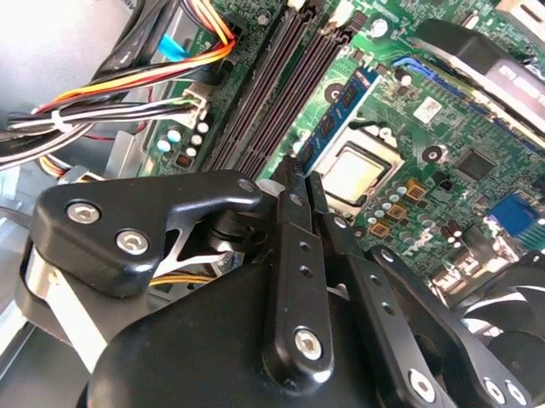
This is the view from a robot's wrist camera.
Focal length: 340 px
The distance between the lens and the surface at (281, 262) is 8.5 cm.
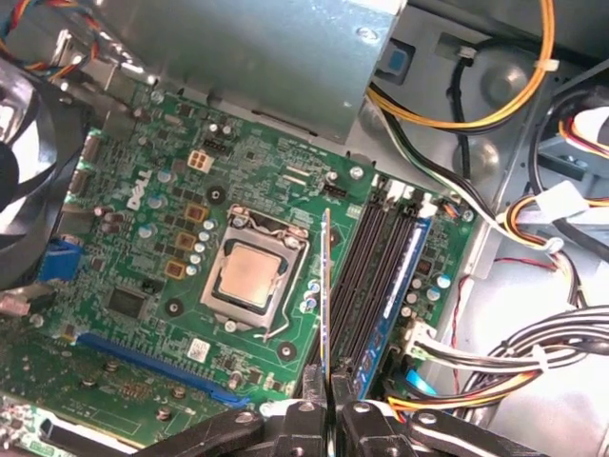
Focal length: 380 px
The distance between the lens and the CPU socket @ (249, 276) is 22.8 cm.
